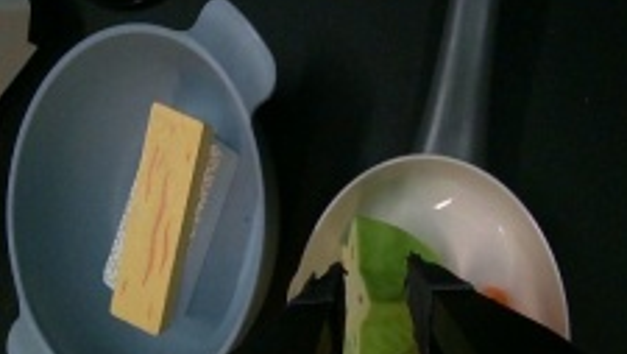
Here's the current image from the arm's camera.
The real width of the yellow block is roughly 0.028 m.
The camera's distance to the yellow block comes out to 0.181 m.
